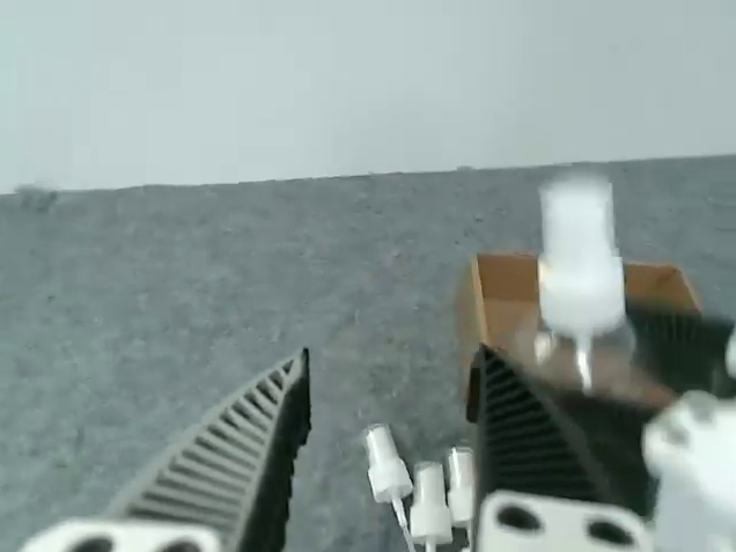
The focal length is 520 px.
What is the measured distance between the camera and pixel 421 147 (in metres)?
0.574

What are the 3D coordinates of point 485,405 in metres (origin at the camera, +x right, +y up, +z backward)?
(0.024, -0.026, -0.106)

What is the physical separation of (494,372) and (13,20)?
50.3 cm

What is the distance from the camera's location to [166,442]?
34.6cm

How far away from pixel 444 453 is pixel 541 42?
0.395 metres

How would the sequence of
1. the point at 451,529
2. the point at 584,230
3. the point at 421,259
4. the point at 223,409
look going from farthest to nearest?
the point at 421,259
the point at 451,529
the point at 584,230
the point at 223,409

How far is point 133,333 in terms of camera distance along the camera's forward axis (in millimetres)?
404

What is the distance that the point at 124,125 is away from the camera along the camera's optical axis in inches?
20.01

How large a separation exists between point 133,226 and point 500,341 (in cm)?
34.5

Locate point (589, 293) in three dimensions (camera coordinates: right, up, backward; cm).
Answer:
(7.8, -0.6, -18.4)

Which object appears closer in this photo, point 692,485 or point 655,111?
point 692,485

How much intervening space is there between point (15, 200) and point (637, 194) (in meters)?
0.632

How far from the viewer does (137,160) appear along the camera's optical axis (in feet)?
1.754

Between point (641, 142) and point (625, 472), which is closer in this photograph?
point (625, 472)

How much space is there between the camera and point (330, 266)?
467 mm

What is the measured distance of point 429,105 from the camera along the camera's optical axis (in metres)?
0.542

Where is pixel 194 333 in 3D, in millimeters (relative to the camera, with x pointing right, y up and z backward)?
(-135, -45, -408)

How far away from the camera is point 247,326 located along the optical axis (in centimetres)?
41.6

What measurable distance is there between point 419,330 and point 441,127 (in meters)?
0.248

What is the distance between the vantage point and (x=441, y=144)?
57.6 centimetres

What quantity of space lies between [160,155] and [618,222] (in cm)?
47.2

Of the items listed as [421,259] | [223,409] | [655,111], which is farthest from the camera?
[655,111]

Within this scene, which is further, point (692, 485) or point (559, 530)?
point (692, 485)
